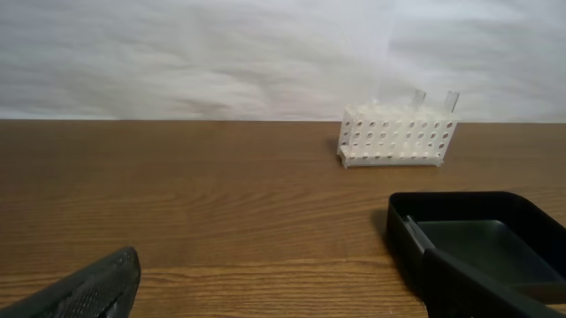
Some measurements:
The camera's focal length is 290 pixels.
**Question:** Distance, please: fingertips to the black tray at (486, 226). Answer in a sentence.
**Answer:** The separation between the fingertips and the black tray measures 38.4 cm.

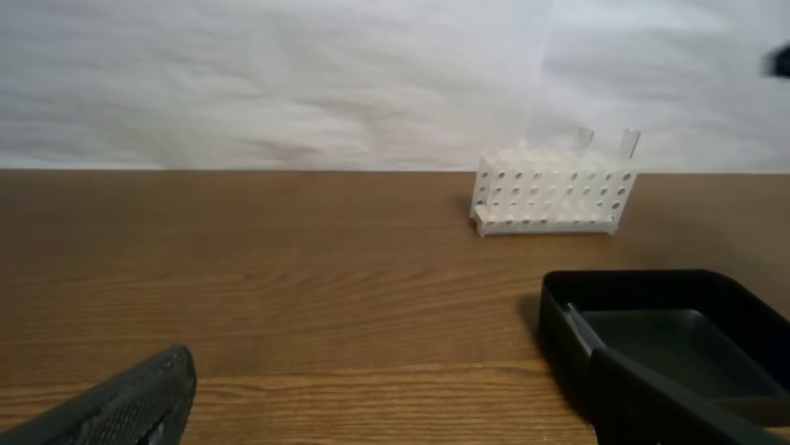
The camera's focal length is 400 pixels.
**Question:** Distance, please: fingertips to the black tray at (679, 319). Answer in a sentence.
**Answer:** The separation between the fingertips and the black tray measures 38.3 cm.

